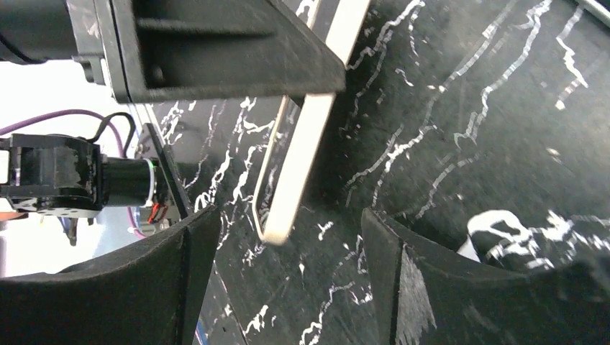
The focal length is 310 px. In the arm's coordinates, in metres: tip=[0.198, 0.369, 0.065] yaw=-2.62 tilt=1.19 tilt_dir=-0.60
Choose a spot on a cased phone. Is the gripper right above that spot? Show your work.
Cased phone: at (302, 165)
Going straight down, the gripper lands at: (289, 212)
Gap right in the picture ≈ 0.014 m
Gap up in the picture ≈ 0.021 m
Picture right, in the arm's axes = (cos(yaw), sin(yaw)) = (cos(-2.62), sin(-2.62)) = (-0.867, -0.498)
Picture up, in the arm's axes = (-sin(yaw), cos(yaw)) = (0.498, -0.867)
Move = gap right * picture right + gap up * picture up = 0.014 * (-0.867, -0.498) + 0.021 * (0.498, -0.867) = (-0.002, -0.025) m
New position = tip + move = (0.198, 0.369) + (-0.002, -0.025) = (0.196, 0.344) m
Length of the move = sqrt((-0.002)^2 + (-0.025)^2) = 0.025 m
Lined up (within 0.02 m)? 0.025 >= 0.02, so no
